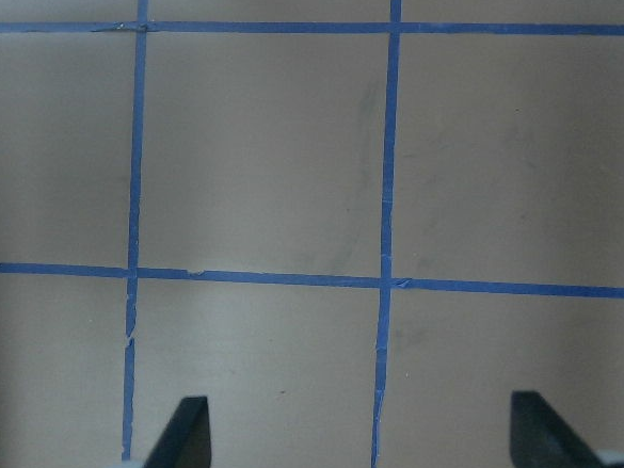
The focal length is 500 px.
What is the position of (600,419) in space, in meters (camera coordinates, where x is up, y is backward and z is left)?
(-0.170, -0.450, -0.264)

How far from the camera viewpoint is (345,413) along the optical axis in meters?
0.470

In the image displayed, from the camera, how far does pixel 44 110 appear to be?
0.485m

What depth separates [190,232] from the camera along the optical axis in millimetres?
477

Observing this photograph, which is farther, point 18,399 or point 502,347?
point 18,399

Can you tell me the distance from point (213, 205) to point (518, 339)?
1.020ft

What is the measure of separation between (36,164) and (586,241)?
0.525m

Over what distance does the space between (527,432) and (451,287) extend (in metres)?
0.332

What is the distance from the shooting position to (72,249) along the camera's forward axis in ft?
1.597

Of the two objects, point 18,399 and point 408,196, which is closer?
point 408,196

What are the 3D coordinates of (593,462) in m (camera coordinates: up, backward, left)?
(-0.051, -0.109, -0.063)

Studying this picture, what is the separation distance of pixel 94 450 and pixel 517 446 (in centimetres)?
47.1

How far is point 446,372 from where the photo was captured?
0.461 metres

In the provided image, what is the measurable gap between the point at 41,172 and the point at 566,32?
512 mm

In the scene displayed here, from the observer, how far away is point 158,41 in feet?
1.552

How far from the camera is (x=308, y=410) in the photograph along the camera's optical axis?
473mm

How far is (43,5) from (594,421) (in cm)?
65.4

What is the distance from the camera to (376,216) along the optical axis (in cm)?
46.2

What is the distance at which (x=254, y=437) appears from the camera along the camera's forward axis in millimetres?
478

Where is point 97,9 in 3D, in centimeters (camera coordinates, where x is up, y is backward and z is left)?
(21.7, -47.7, 20.7)
